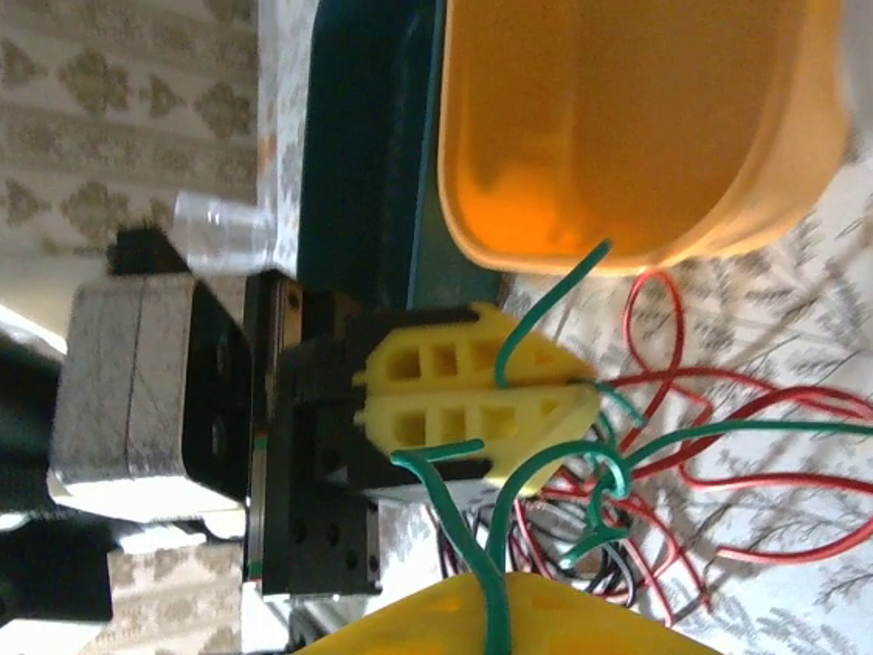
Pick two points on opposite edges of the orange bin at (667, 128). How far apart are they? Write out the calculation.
Physical size: about 16.0 cm
Opposite edges: (441, 137), (844, 137)
Size in pixels = 844 - 441 = 403 px
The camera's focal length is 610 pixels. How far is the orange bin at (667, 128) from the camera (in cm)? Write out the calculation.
Depth = focal length * physical size / size in pixels = 610 * 16.0 / 403 = 24.2 cm
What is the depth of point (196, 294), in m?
0.123
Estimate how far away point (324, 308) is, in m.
0.205
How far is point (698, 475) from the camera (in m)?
0.248
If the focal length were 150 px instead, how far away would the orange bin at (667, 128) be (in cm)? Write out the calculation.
Depth = focal length * physical size / size in pixels = 150 * 16.0 / 403 = 6.0 cm
